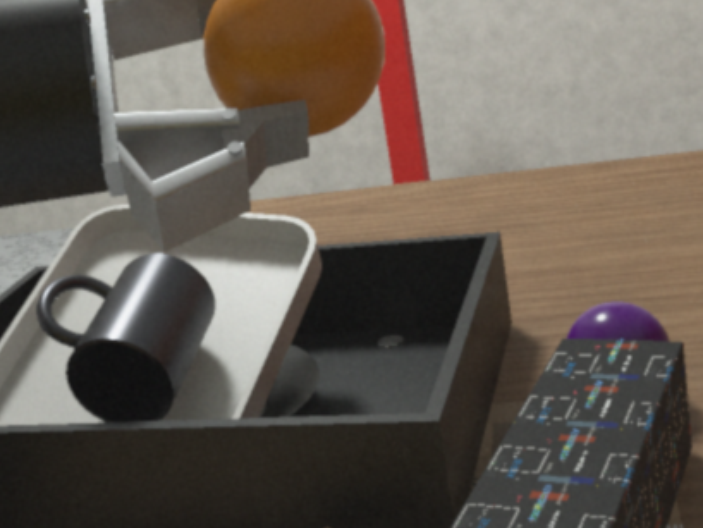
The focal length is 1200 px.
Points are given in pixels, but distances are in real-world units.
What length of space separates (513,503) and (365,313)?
1.311 feet

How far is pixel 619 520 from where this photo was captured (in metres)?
0.55

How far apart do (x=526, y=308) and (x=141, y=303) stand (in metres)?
0.35

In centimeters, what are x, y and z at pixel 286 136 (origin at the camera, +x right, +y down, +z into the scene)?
(-2.2, -4.2, 39.4)

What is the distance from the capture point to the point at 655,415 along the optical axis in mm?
627

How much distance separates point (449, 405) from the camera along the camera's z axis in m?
0.67

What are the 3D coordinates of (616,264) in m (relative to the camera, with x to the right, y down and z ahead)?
(0.223, 0.000, 1.025)

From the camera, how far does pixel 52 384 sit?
81.0cm

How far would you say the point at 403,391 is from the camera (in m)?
0.85

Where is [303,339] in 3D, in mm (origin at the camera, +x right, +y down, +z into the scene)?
(-39, 61, 963)

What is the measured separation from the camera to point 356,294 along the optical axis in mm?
950

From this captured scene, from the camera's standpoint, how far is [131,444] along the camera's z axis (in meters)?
0.69

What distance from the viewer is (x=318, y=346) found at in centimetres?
94.5

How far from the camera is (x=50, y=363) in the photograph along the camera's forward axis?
825mm

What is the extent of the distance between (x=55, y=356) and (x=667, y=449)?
0.41 m
